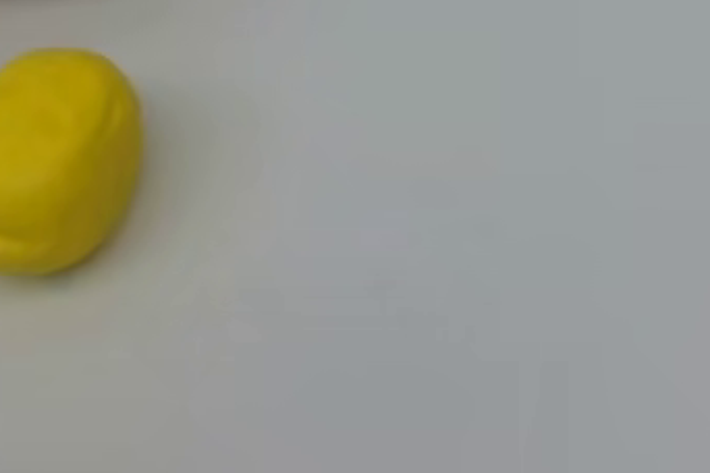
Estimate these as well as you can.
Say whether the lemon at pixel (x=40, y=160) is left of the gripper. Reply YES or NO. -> YES
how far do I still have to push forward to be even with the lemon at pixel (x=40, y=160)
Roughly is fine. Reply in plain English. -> Looking down the gripper's axis, the fingertips are behind the lemon at pixel (x=40, y=160) by 26 centimetres.
